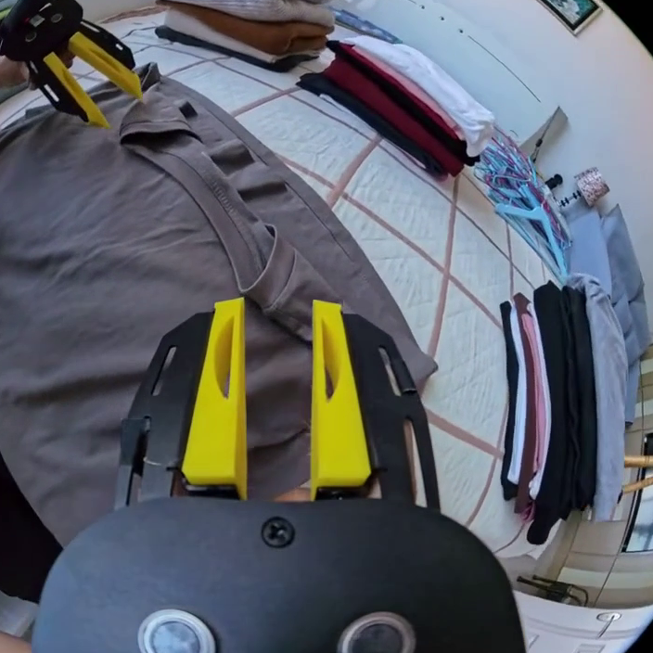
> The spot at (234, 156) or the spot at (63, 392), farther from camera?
spot at (234, 156)
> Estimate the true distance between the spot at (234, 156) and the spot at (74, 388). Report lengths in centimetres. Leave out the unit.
27.6
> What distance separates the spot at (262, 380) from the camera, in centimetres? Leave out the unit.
18.5
